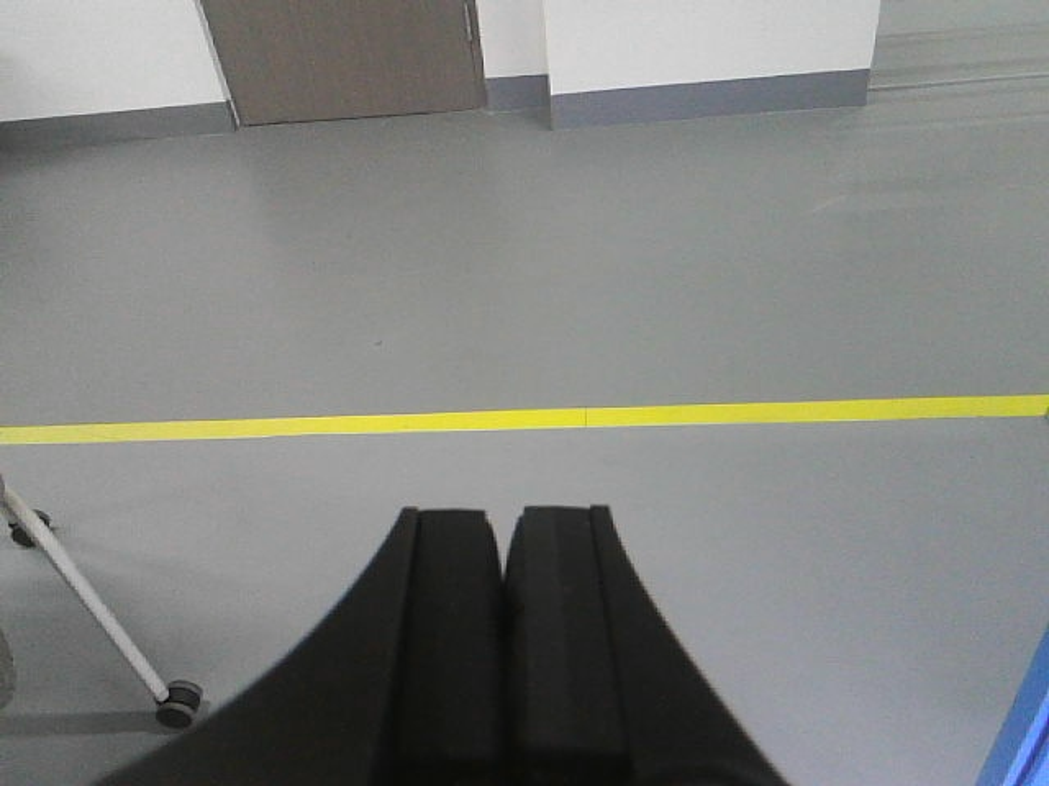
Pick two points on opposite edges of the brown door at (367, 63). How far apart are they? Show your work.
Actual size: about 93.8 cm
Edges: (220, 63), (482, 63)
Size in the image = 482 - 220 = 262 px
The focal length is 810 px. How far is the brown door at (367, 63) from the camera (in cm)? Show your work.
Distance from the camera = focal length * actual size / size in the image = 810 * 93.8 / 262 = 290.0 cm
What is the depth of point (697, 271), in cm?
186.2
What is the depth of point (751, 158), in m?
2.31
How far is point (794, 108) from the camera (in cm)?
254.5
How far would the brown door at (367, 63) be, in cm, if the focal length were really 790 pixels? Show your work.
Distance from the camera = focal length * actual size / size in the image = 790 * 93.8 / 262 = 282.8 cm
